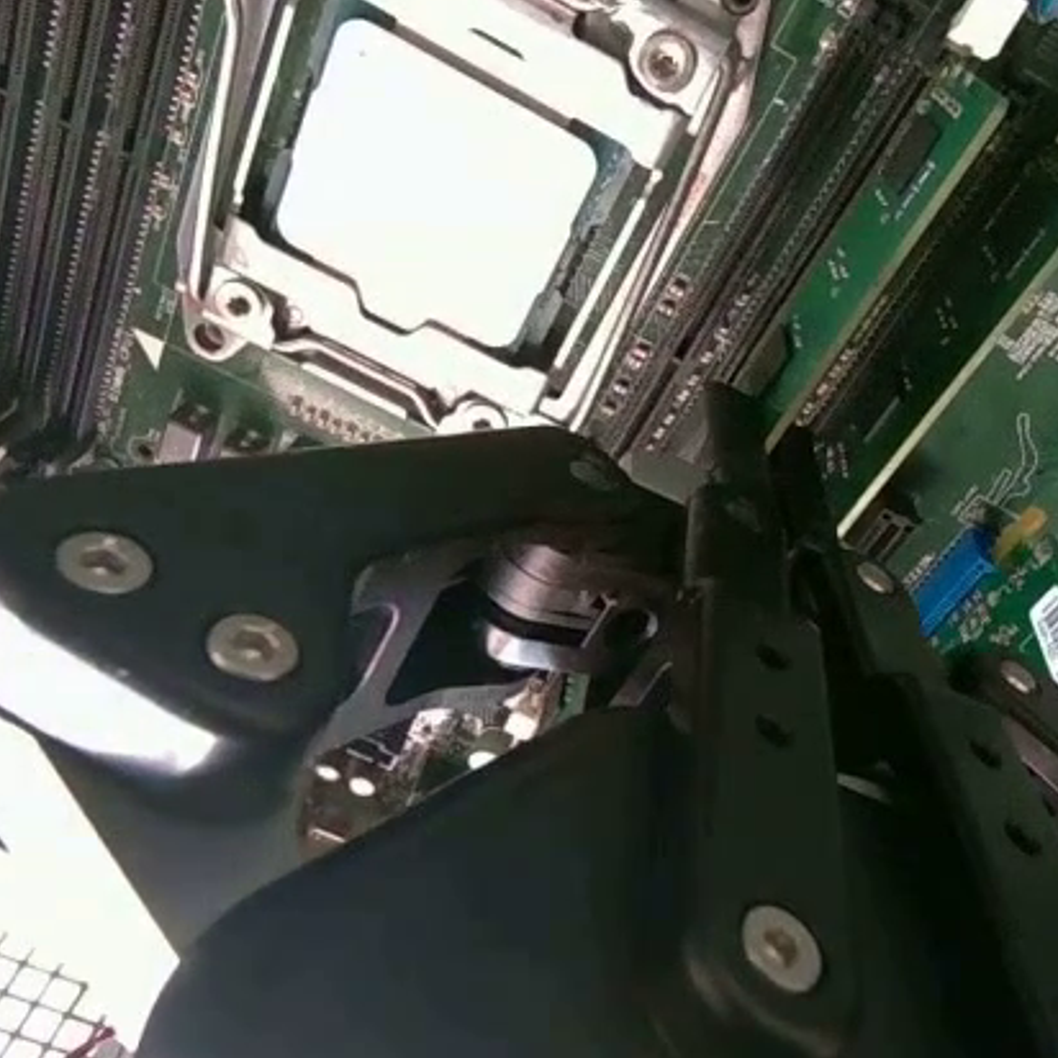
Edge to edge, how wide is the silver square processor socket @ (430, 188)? My estimate is 4.4 centimetres.
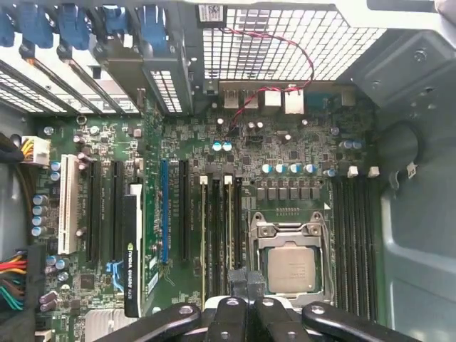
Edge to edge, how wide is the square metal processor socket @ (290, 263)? My estimate is 4.4 centimetres.
